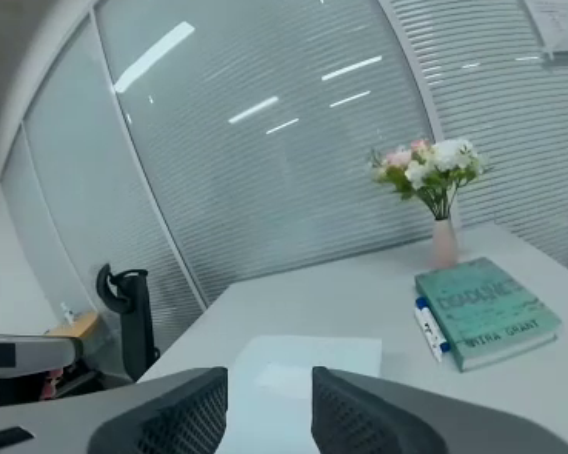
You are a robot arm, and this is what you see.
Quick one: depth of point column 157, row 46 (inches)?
Approximately 32.0 inches.
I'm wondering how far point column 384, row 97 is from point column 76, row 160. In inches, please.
Roughly 63.3 inches.
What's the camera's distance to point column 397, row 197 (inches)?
Its depth is about 30.3 inches.
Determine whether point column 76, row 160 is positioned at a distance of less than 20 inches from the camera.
No
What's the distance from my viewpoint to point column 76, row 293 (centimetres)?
Roughly 146.5 centimetres from the viewpoint.
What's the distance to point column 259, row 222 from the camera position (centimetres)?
Roughly 91.8 centimetres from the viewpoint.
